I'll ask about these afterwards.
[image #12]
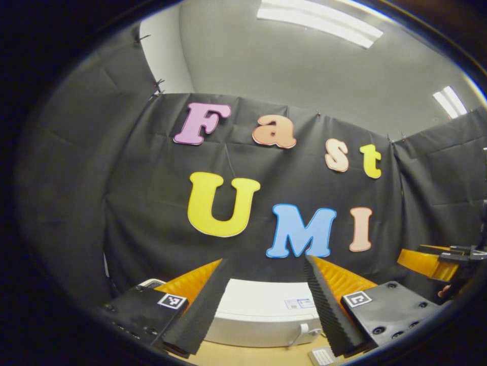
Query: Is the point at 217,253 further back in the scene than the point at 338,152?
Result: no
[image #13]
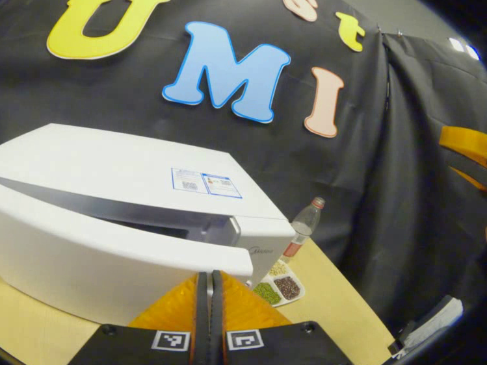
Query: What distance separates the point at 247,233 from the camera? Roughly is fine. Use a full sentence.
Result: The range from the camera to the point at 247,233 is 202 millimetres.
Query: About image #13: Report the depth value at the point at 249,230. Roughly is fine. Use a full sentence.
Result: The estimated depth of the point at 249,230 from the camera is 203 millimetres.
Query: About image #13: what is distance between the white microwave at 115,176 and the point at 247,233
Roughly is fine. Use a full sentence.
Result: The segment joining the white microwave at 115,176 and the point at 247,233 has a length of 161 millimetres.
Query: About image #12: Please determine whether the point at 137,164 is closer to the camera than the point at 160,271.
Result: no
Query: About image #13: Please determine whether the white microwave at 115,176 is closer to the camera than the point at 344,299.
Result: yes
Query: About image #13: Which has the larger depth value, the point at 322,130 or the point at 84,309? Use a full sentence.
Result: Between the point at 84,309 and the point at 322,130, the one that lies farther from the camera is the point at 322,130.
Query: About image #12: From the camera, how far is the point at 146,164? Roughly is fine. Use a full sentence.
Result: In camera coordinates, the point at 146,164 has a depth of 793 millimetres.
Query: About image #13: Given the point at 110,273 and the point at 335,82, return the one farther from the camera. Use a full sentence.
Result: Depth comparison of the point at 110,273 and the point at 335,82: the farther is the point at 335,82.
